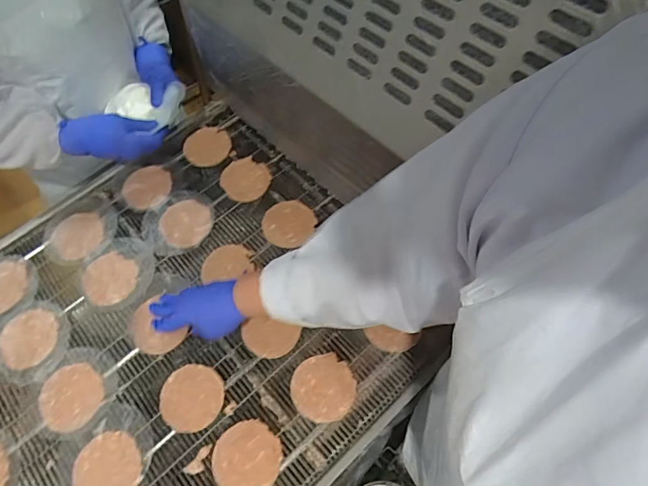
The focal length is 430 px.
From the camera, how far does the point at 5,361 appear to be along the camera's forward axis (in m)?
0.622

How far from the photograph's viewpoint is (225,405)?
0.587 meters

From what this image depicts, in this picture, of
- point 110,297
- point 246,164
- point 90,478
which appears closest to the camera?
point 90,478

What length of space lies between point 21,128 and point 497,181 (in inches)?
27.65

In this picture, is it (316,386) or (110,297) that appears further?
(110,297)

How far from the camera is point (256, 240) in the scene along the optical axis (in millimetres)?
704

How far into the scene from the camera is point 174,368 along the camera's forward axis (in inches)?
24.18

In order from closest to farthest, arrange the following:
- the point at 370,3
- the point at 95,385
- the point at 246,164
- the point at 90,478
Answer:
the point at 370,3
the point at 90,478
the point at 95,385
the point at 246,164

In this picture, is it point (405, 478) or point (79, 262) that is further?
point (405, 478)

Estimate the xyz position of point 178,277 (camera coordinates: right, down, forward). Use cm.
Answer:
(-22.9, 5.4, 68.3)

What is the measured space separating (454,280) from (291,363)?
0.358m

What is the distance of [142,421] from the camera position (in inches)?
23.09

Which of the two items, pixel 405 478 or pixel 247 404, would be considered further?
pixel 405 478

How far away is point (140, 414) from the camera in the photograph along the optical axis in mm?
590

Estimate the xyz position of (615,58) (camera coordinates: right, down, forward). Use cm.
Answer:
(12.7, -8.0, 18.9)

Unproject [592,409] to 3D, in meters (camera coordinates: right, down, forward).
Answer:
(0.112, 0.069, 0.181)

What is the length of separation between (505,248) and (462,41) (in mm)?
285

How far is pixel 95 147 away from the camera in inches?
28.39

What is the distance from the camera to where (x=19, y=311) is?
2.183 feet

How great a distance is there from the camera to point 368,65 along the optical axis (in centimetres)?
49.6

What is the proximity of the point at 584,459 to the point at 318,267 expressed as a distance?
0.344 meters

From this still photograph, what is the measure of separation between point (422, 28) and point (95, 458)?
0.644 metres

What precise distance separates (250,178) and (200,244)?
145 mm
